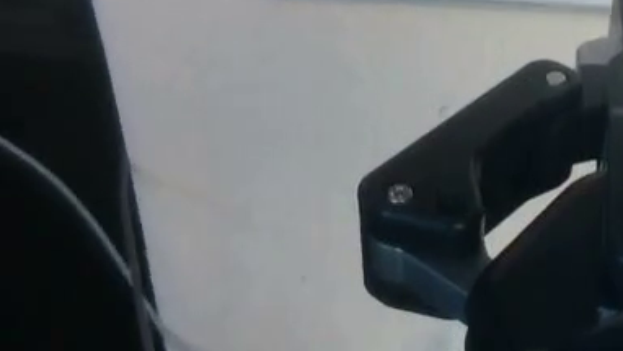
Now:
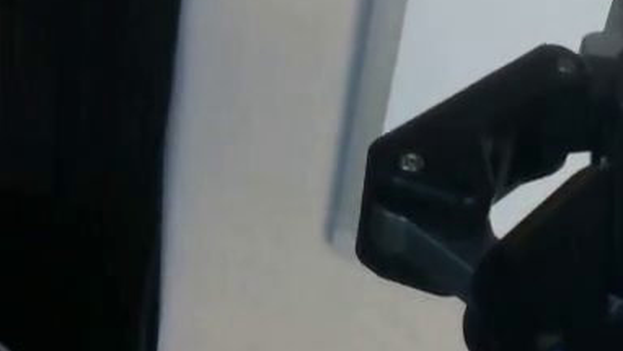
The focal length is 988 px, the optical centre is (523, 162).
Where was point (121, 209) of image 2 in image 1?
hidden
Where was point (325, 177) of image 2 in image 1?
out of view
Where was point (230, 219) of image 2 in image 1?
out of view
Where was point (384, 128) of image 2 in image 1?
out of view
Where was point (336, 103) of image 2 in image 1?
out of view
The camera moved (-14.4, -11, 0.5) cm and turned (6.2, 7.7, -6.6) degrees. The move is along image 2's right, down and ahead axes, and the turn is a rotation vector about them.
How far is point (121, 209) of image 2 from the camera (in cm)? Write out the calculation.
Match in image 1: hidden, so can't triangulate
Depth by eye ≈ 150.3 cm
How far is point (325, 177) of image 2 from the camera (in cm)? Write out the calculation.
Match in image 1: out of view, so can't triangulate
Depth by eye ≈ 58.9 cm
